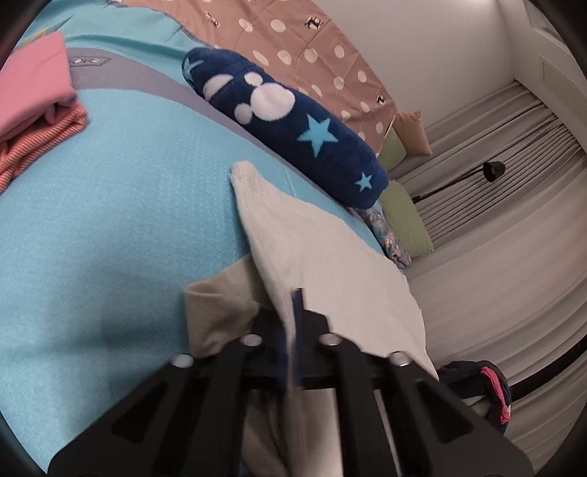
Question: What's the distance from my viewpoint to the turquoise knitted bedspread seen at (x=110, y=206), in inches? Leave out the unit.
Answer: 3.1

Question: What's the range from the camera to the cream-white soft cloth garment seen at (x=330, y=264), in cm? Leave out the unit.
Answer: 18.1

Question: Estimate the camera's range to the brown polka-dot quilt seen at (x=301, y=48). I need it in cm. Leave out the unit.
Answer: 68.5

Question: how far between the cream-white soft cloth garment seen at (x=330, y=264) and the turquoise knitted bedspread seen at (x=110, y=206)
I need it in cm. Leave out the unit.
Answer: 15.9

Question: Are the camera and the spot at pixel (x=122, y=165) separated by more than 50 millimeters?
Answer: yes

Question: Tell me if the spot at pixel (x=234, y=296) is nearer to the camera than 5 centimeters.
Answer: no

